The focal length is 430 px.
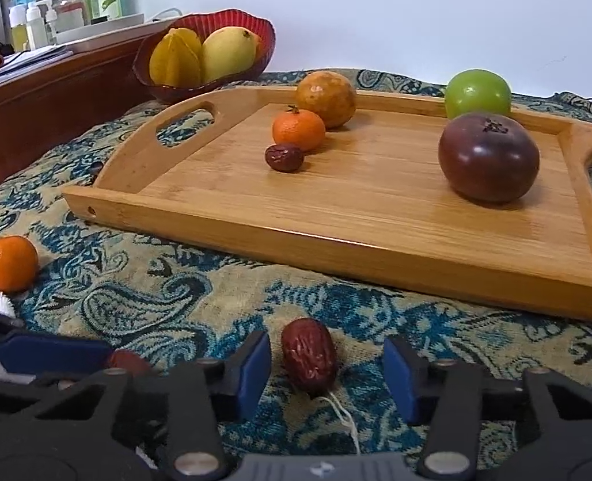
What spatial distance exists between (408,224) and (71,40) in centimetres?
64.3

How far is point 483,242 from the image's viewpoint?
0.704ft

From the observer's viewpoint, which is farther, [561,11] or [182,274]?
[561,11]

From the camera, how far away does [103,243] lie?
10.27 inches

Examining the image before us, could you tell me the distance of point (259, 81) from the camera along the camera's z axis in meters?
0.576

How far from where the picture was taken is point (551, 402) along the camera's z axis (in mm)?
69

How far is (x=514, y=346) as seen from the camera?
0.550 ft

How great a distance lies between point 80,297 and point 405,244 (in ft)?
0.595

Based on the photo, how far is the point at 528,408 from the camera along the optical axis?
0.237 ft

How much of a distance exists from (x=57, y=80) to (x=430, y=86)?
51.2cm

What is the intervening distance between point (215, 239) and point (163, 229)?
0.126 feet

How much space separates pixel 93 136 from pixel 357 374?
48.2 centimetres

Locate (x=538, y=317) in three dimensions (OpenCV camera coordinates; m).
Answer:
(0.114, 0.037, 0.177)

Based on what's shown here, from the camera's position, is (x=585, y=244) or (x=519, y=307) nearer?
(x=519, y=307)

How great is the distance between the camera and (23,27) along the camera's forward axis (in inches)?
24.64

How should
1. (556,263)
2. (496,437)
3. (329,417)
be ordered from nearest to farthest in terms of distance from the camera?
(496,437) → (329,417) → (556,263)

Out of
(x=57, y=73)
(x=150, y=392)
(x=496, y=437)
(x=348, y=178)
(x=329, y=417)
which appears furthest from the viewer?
(x=57, y=73)

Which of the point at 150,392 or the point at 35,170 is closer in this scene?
the point at 150,392

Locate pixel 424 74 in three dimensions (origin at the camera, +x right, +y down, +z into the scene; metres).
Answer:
(0.216, -0.286, 0.676)

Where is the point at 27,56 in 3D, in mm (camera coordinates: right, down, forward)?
(-453, -302, 566)

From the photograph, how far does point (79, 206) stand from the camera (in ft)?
0.907

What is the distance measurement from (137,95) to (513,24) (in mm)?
630

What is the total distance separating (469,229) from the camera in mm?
226
